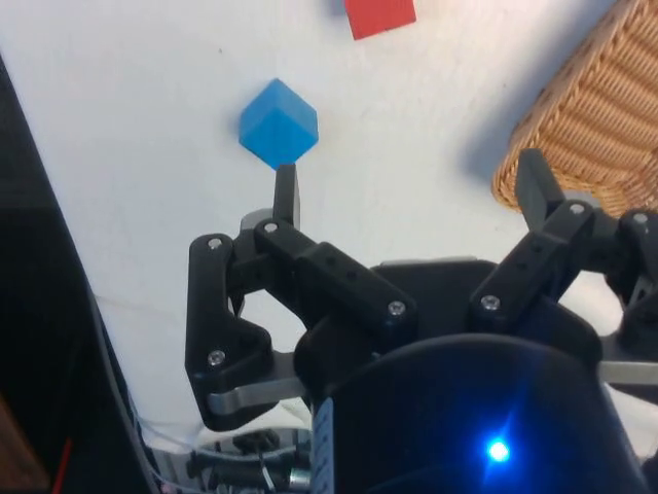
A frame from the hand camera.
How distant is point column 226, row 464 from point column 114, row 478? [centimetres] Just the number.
28.3
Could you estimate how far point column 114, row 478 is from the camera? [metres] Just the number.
1.124
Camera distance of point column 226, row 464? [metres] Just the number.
0.968
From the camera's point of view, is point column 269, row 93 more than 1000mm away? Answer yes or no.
No
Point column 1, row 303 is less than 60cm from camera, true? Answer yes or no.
No
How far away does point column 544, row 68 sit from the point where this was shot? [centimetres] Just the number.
55.3
